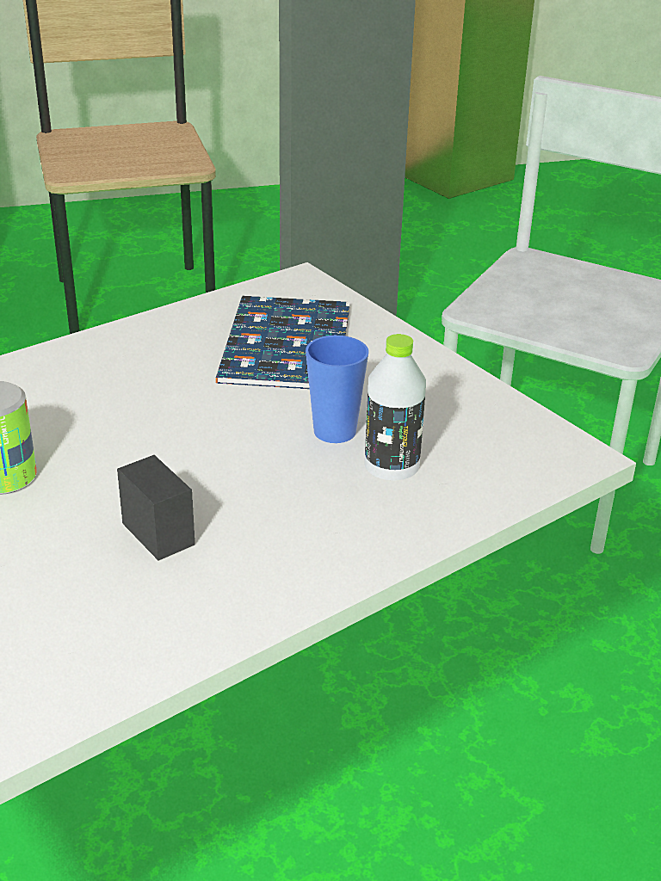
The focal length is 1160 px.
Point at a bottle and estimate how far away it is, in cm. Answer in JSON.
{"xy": [395, 412], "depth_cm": 129.2}
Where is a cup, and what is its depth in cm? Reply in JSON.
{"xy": [336, 385], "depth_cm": 135.0}
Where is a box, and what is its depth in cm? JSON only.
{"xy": [157, 507], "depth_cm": 117.9}
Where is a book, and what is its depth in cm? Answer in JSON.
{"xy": [277, 340], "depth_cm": 159.3}
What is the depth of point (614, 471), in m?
1.370
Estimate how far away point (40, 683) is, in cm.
107.0
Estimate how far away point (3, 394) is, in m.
1.275
